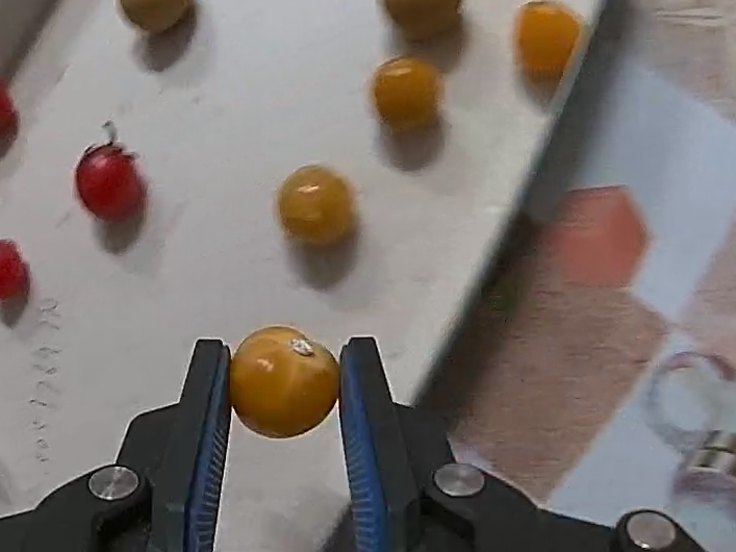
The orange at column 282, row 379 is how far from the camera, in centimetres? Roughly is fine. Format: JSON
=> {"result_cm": 11}
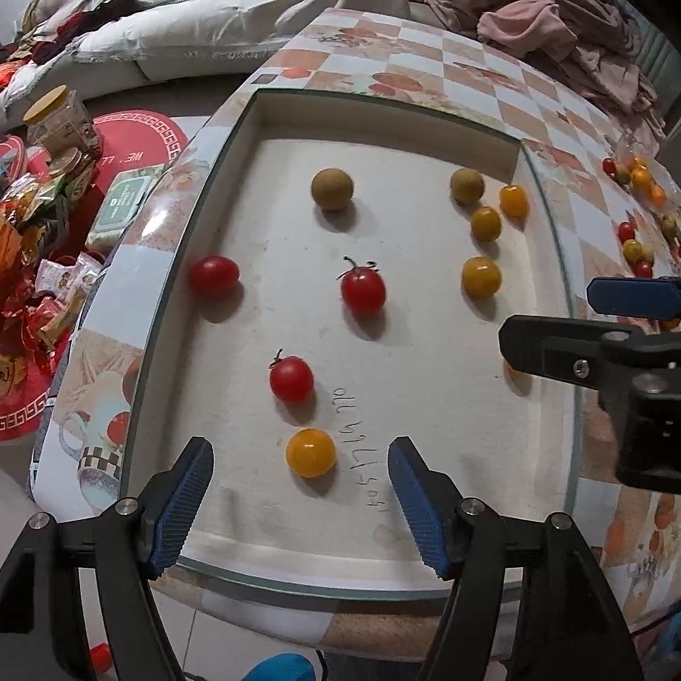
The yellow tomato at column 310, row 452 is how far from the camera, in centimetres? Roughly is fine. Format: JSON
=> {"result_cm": 13}
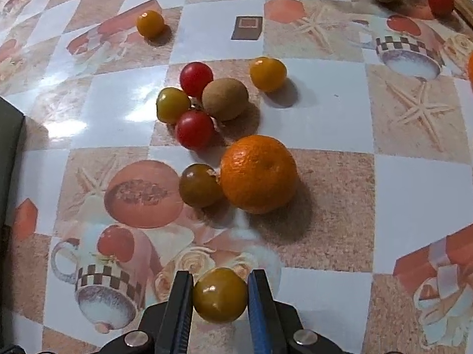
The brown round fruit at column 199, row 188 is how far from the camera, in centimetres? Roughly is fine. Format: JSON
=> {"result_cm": 15}
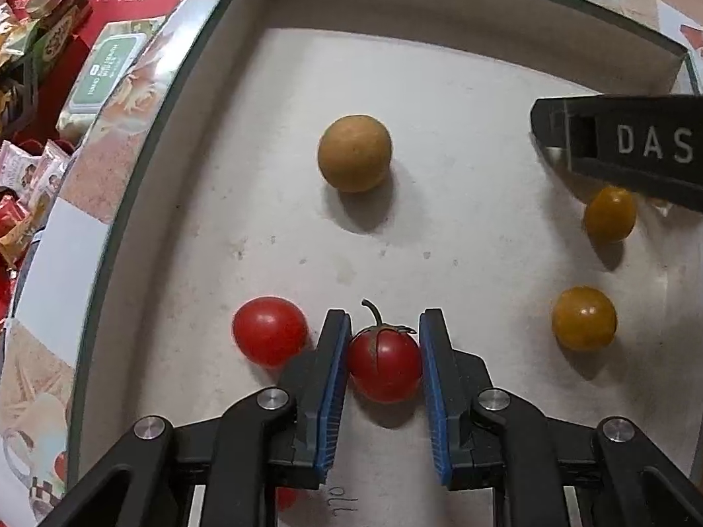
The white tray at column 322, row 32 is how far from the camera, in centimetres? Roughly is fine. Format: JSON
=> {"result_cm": 17}
